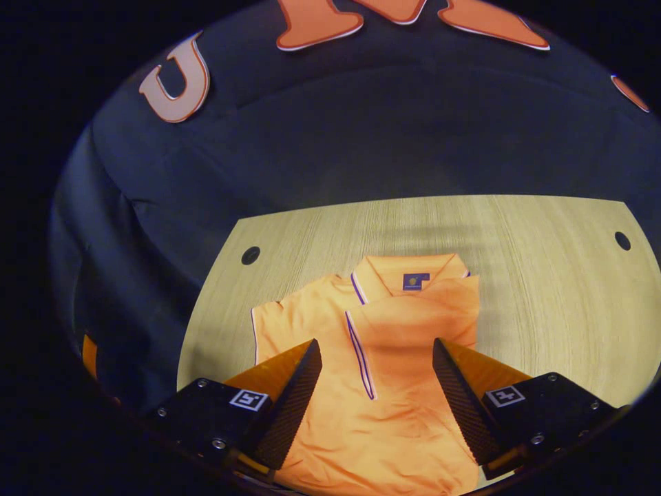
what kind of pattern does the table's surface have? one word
woodgrain
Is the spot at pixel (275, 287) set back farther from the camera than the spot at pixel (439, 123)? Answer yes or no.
yes
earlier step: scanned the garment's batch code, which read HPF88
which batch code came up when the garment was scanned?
the batch code was HPF88.
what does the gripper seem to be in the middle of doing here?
folding an orange shirt
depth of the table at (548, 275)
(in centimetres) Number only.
21.8
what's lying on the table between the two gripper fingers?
it's an orange polo shirt, partly folded.
